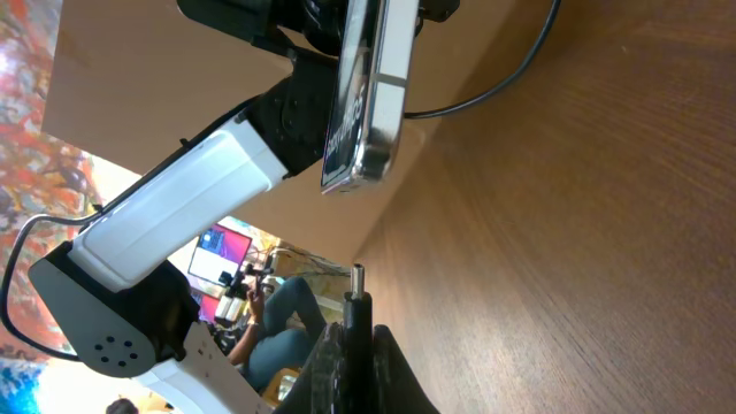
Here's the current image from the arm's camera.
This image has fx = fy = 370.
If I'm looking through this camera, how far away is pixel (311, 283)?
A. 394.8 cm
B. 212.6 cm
B. 212.6 cm
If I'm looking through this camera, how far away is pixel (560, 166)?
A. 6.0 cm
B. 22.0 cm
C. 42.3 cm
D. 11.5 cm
C. 42.3 cm
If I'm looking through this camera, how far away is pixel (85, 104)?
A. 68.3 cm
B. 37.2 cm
A. 68.3 cm
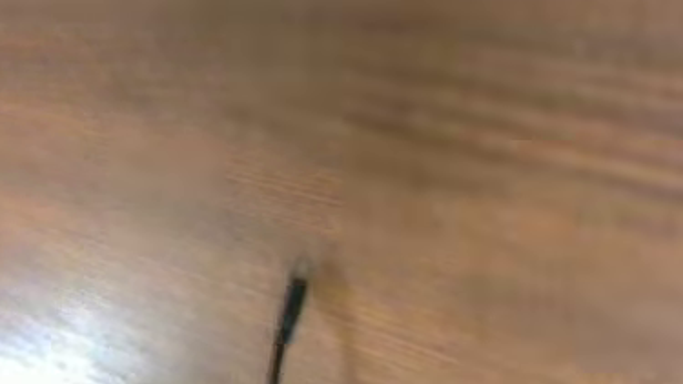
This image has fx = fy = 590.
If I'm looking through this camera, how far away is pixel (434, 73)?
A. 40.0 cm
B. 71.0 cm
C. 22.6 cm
C. 22.6 cm
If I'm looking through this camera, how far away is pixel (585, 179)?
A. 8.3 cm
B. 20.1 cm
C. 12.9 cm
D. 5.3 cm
B. 20.1 cm
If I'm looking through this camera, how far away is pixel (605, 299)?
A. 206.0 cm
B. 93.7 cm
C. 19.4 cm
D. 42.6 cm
C. 19.4 cm
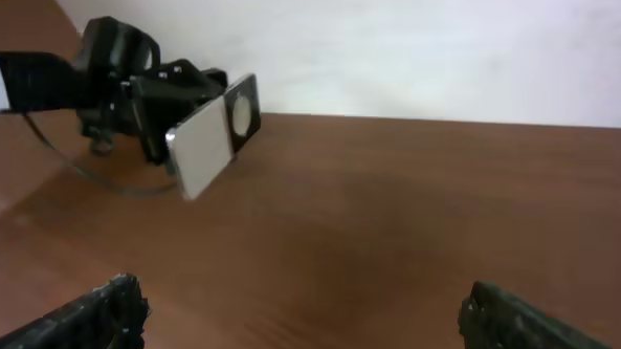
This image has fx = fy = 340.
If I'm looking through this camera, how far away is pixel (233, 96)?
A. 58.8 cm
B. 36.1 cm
B. 36.1 cm
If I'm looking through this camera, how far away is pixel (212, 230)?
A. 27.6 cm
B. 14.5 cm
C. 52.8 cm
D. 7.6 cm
C. 52.8 cm
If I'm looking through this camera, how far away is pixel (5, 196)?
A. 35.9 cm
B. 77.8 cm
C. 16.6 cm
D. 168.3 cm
B. 77.8 cm
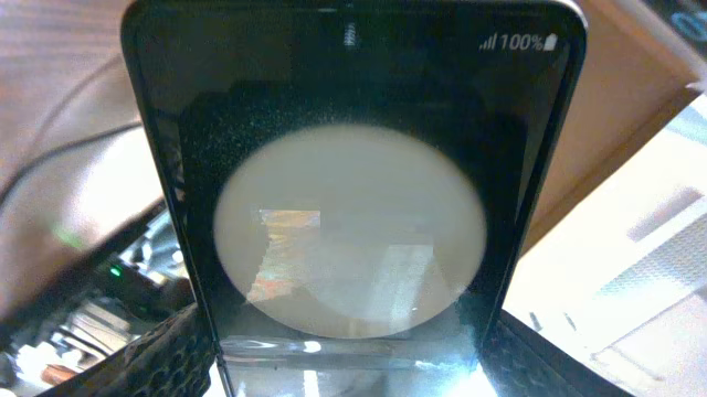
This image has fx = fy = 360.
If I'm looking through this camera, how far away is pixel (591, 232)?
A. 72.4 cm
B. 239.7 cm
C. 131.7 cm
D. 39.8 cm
B. 239.7 cm
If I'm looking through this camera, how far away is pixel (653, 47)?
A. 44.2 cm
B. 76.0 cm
B. 76.0 cm
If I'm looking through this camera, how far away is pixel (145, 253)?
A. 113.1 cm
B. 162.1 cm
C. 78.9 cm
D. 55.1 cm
D. 55.1 cm
